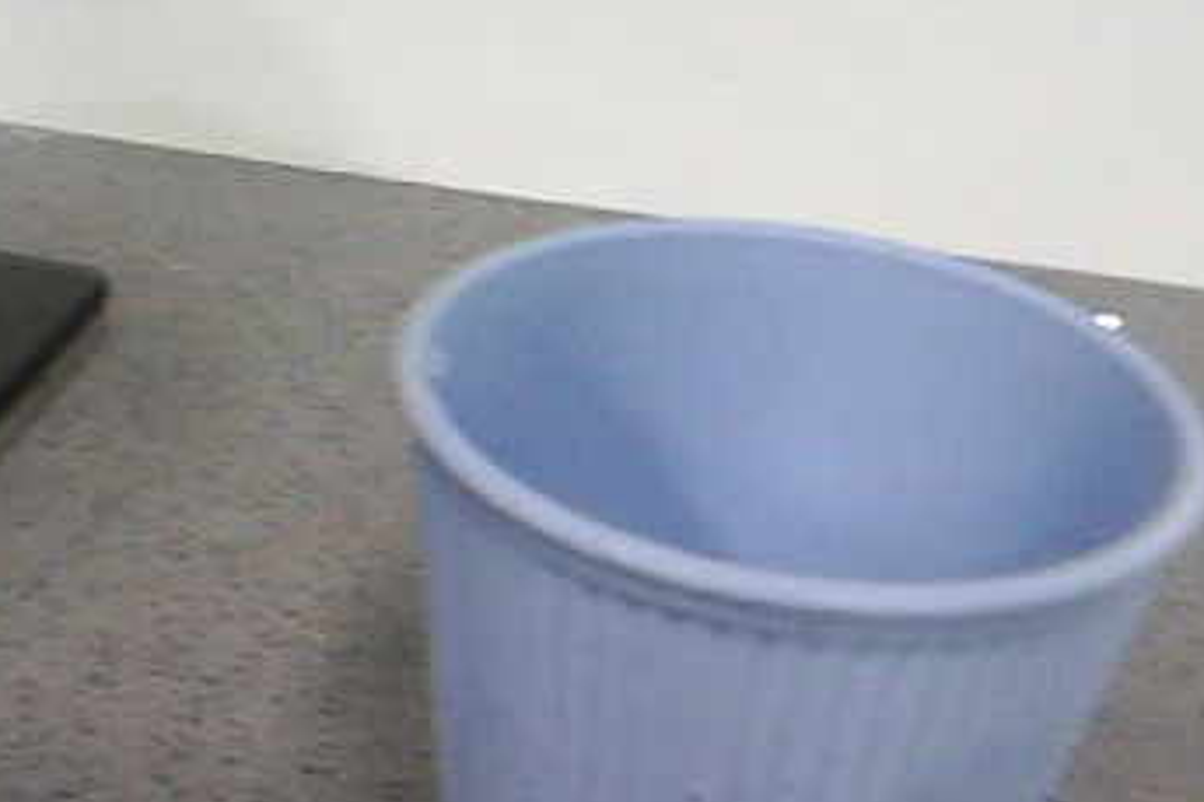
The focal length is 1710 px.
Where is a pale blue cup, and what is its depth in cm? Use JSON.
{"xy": [789, 705], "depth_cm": 15.3}
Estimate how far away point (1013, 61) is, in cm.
44.5
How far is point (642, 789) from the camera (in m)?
0.166
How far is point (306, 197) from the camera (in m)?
0.471
